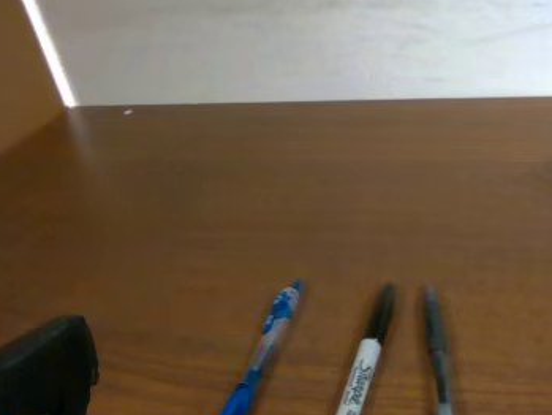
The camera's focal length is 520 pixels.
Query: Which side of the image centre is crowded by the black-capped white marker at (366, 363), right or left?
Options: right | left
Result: right
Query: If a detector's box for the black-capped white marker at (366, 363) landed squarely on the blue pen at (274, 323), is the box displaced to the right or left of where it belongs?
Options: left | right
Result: left
